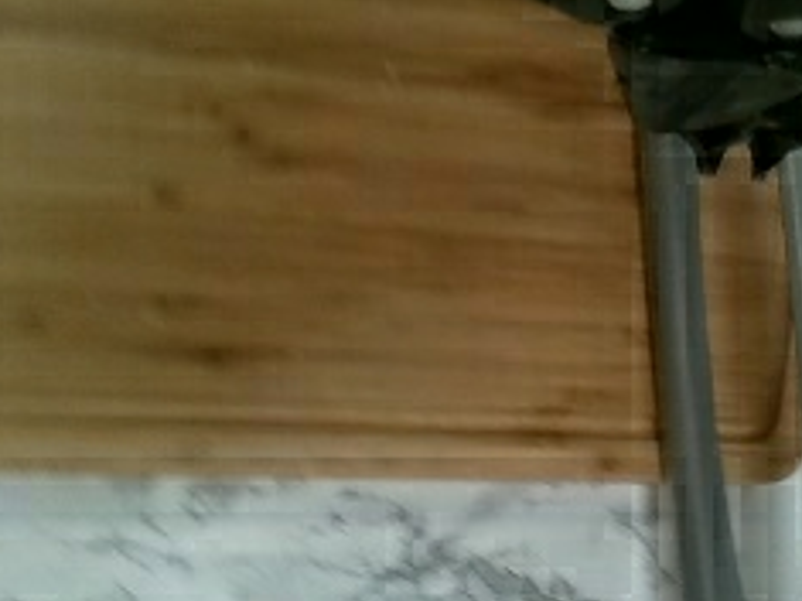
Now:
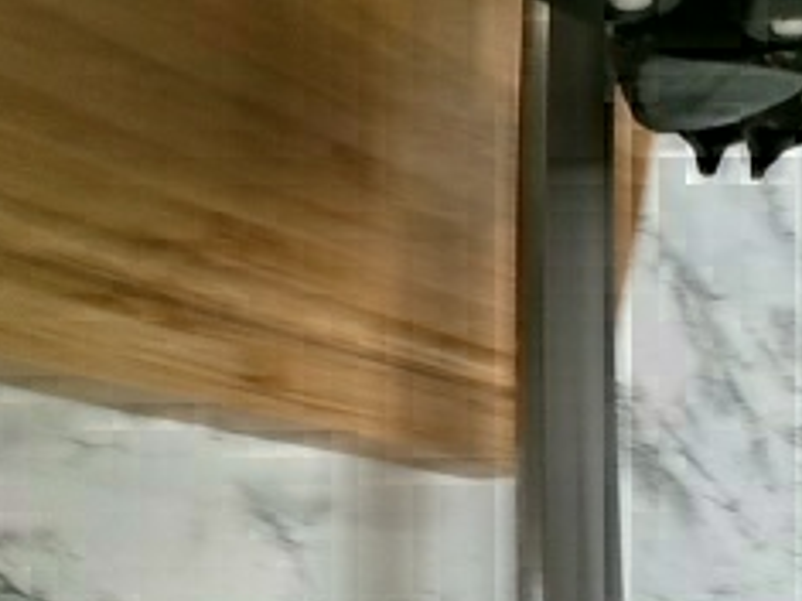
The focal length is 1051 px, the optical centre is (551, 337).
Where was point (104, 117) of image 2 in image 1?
[513, 352]
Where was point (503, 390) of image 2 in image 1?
[750, 437]
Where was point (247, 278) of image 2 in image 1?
[593, 411]
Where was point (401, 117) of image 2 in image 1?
[662, 295]
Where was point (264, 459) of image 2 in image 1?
[621, 493]
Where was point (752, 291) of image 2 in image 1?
out of view
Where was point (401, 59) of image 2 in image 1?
[657, 261]
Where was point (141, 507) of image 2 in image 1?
[564, 528]
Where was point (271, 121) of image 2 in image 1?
[591, 324]
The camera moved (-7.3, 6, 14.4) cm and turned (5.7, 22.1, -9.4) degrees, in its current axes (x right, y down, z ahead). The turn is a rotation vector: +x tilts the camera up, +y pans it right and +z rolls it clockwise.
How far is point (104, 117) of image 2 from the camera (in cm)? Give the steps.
Match in image 1: (513, 352)
Lens distortion: small
Corrected for the turn = (513, 352) rotated by (-5.7, -22.1, 9.4) degrees = (68, 421)
Disparity in y = 421 - 117 = 304 px
Pixels from centre = 421 - 337 = 84 px
Depth = (focal length * move down - pixels from centre * move ahead) / disparity = (1051 * 6 - 84 * 14.4) / 304 = (6306 - 1209.6) / 304 = 5096.4 / 304 = 16.8 cm
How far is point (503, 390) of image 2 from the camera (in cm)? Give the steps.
Match in image 1: (750, 437)
Lens distortion: small
Corrected for the turn = (750, 437) rotated by (-5.7, -22.1, 9.4) degrees = (312, 544)
Disparity in x = 312 - 503 = -191 px
Pixels from centre = 312 - 551 = -239 px
Depth = (focal length * move right - pixels from centre * move ahead) / disparity = (1051 * (-7.3) - (-239) * 14.4) / (-191) = (-7672.3 - (-3441.6)) / (-191) = -4230.7 / (-191) = 22.2 cm
